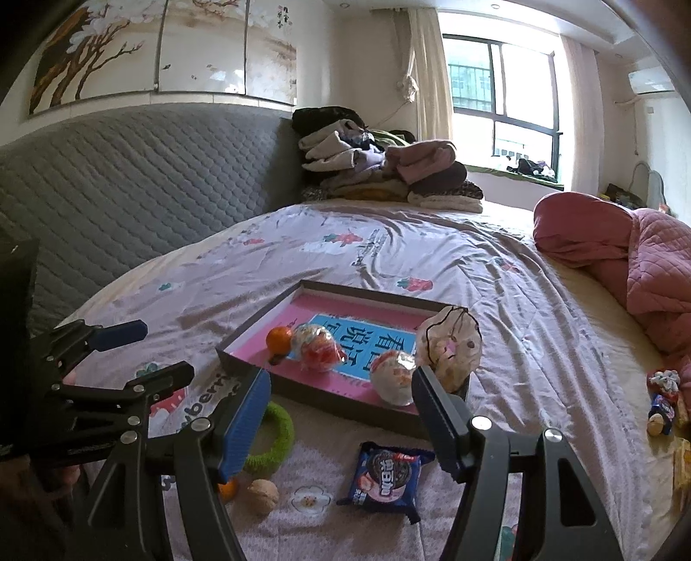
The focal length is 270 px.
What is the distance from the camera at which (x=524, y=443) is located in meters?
0.065

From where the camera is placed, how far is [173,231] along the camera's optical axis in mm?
751

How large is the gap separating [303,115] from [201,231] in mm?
977

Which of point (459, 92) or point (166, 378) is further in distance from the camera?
point (459, 92)

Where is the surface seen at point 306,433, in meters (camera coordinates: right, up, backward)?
(-0.036, -0.131, -0.240)

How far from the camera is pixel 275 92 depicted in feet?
4.340

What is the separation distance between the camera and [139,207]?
2.014 feet

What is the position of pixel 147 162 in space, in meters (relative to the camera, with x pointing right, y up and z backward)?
(-0.637, 0.458, -0.600)

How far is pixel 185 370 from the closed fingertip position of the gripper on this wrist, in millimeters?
111

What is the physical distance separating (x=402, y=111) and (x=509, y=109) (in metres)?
1.523

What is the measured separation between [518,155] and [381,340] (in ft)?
11.463

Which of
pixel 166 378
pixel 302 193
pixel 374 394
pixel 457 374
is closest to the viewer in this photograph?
pixel 166 378

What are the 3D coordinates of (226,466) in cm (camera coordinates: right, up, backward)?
(-3.5, -5.0, -6.4)

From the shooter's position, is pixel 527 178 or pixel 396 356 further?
pixel 527 178

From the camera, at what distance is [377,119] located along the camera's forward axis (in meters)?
2.303

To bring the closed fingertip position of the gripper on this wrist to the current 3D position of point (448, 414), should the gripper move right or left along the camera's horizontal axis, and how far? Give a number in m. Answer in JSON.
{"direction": "right", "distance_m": 0.035}

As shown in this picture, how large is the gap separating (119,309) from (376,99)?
2.893 metres

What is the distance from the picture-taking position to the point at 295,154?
131.7 cm

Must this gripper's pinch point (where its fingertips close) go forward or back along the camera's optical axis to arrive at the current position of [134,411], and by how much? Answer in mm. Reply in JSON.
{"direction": "back", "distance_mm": 28}

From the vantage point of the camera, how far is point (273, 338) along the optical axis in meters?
0.336

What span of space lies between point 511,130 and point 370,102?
1.810 meters

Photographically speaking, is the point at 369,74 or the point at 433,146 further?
the point at 369,74

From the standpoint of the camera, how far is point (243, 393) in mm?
93

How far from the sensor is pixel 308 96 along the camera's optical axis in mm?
1674

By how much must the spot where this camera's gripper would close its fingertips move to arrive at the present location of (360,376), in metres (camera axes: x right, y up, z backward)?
(0.020, -0.053, -0.178)

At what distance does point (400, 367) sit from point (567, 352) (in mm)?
301

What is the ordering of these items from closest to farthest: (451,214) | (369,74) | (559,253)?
(559,253) → (451,214) → (369,74)
